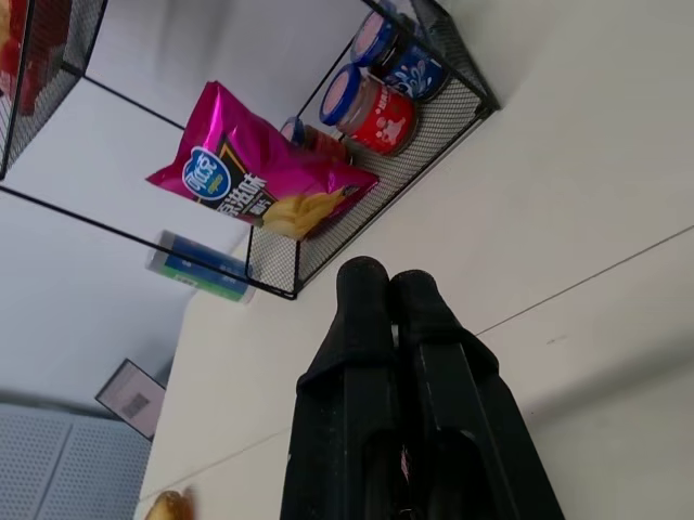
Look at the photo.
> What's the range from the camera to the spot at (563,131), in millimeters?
It's about 259 mm away.
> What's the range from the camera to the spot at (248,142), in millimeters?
It's about 371 mm away.
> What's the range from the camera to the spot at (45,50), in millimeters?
It's about 343 mm away.
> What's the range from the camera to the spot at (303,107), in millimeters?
It's about 505 mm away.
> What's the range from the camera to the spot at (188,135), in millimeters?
It's about 380 mm away.
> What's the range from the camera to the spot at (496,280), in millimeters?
It's about 260 mm away.
